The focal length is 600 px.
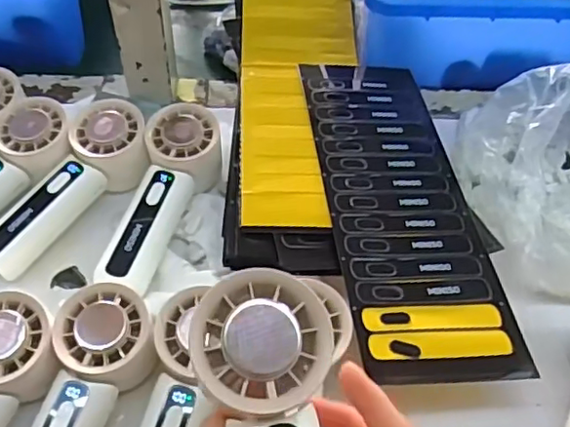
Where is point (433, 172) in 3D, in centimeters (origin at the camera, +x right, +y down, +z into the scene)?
(11.8, -3.3, 48.3)

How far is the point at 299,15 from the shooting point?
60.8 cm

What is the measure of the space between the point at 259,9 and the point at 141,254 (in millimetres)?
307

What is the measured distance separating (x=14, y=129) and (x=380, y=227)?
291 mm

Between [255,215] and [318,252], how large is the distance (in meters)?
0.055

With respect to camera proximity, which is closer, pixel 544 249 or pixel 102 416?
pixel 102 416

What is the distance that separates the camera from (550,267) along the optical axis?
43.6 cm

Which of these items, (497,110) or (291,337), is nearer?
(291,337)

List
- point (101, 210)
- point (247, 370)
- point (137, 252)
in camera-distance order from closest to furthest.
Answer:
point (247, 370) → point (137, 252) → point (101, 210)

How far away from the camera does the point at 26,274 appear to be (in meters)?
0.435

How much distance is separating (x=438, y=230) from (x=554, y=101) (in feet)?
0.431

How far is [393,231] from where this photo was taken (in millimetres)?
437

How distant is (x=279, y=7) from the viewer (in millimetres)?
610

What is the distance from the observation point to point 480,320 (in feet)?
1.294

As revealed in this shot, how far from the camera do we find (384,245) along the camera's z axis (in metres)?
0.427

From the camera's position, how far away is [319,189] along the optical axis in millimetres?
454

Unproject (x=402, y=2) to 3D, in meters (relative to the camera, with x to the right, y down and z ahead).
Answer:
(0.102, -0.183, 0.525)

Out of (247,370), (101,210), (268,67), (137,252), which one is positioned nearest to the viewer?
(247,370)

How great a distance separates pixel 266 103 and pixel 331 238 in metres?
0.157

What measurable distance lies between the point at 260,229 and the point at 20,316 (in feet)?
0.549

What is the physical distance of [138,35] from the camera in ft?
1.657

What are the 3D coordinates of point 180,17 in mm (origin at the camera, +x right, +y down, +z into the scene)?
(-121, -227, 691)

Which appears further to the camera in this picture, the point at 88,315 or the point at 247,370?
the point at 88,315
